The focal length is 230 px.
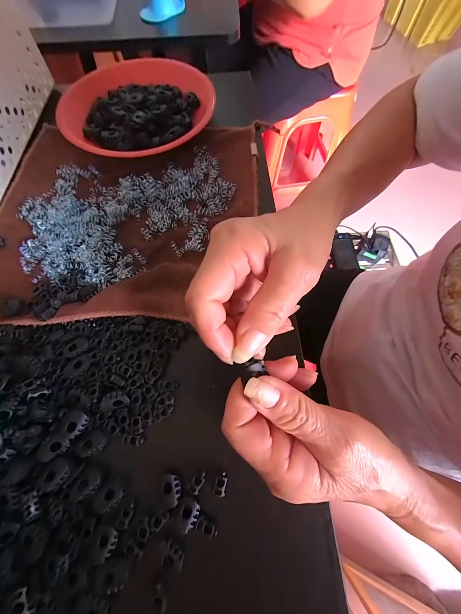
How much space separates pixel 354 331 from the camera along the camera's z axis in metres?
0.314

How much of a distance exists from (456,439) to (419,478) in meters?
0.125

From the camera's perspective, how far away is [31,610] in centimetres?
14.6

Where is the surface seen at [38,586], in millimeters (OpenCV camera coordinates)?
(-122, 178, 149)

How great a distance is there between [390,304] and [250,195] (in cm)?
21.4

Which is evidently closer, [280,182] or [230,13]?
[230,13]

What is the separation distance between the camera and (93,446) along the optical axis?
7.28 inches

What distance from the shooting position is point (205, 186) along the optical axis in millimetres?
274

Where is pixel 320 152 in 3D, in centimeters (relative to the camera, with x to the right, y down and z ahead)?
(48.5, -83.5, 126.6)

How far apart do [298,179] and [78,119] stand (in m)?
1.339

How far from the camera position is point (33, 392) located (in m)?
0.188

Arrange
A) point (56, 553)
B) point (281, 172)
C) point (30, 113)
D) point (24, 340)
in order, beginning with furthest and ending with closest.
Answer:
point (281, 172), point (30, 113), point (24, 340), point (56, 553)

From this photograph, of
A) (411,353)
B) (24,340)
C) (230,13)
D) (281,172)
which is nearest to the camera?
(24,340)

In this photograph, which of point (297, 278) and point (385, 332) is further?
point (385, 332)

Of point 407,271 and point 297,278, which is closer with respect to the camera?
point 297,278

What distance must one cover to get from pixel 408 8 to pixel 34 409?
115.02 inches

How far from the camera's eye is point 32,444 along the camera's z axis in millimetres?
176

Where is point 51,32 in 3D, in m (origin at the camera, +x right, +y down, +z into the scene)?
(-0.318, -0.488, 0.416)

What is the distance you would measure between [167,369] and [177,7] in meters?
0.650

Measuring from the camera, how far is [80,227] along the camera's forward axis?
0.253m

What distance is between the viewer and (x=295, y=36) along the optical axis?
62.4 cm

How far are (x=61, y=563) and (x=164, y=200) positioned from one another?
0.315 m

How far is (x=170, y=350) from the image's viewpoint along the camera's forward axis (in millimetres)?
212
